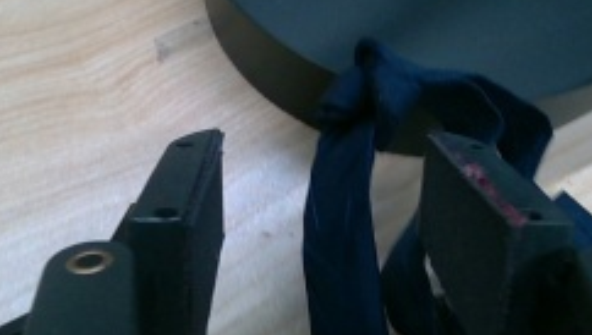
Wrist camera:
Question: Tell me the distance from the camera to the spot at pixel (507, 189).
Answer: Approximately 8.1 centimetres.

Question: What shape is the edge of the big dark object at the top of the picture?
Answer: Curved and rounded

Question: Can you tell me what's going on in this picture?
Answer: A dark gripper is held open over a pale wood-grain surface, with a strip of navy blue fabric and a large dark object with a rounded edge in view.

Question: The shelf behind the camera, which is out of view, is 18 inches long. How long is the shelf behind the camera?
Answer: The shelf behind the camera is 18 inches long.

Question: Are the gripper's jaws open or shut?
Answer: Open

